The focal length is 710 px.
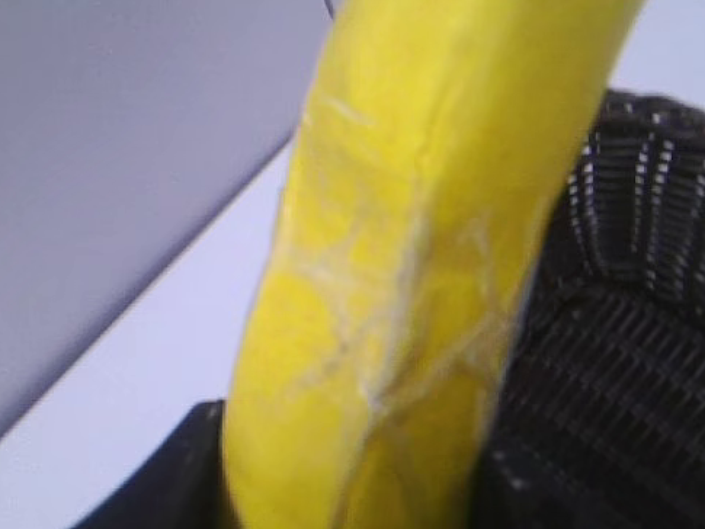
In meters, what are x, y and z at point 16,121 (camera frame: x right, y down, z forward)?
(-0.184, -0.078, 0.386)

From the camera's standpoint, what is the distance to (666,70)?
17.62 inches

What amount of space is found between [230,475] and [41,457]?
350mm

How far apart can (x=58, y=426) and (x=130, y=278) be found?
0.379 feet

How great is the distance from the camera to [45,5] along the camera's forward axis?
381mm

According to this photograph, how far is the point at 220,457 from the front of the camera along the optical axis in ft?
0.331

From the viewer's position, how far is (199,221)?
1.698ft

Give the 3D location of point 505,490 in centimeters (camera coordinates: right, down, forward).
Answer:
(1.9, 2.8, 9.0)

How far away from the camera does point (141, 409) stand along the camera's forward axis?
1.312ft

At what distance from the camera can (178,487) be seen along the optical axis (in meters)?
0.089

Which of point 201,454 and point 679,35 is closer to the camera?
point 201,454

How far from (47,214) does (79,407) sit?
0.115m

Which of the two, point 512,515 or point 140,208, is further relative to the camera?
point 140,208

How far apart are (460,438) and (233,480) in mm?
31

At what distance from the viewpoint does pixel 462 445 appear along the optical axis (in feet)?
0.317

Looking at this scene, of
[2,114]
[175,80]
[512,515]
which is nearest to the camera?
[512,515]

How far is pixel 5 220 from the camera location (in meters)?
0.397

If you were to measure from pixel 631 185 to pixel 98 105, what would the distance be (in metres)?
0.300

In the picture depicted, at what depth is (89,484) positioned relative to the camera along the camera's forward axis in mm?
382

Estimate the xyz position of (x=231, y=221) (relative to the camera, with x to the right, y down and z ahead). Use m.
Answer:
(-0.079, -0.028, 0.465)

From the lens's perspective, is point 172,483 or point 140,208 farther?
point 140,208

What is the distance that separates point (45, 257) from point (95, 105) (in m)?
0.096

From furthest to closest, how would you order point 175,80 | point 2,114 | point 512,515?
point 175,80, point 2,114, point 512,515
